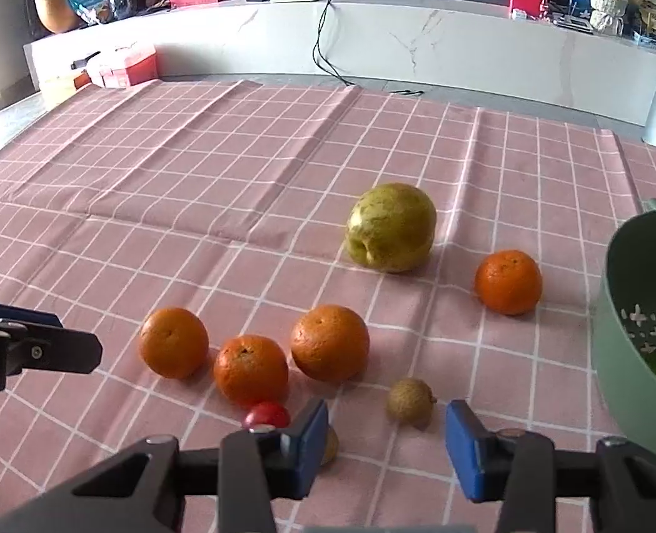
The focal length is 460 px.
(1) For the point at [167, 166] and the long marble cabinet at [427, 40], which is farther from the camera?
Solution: long marble cabinet at [427, 40]
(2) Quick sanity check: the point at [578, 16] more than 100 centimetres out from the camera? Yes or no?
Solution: yes
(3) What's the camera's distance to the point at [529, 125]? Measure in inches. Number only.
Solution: 20.8
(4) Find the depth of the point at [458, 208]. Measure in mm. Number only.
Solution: 397
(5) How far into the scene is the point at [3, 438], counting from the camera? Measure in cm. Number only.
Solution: 25.9
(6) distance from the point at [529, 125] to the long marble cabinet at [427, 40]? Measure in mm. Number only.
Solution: 1222
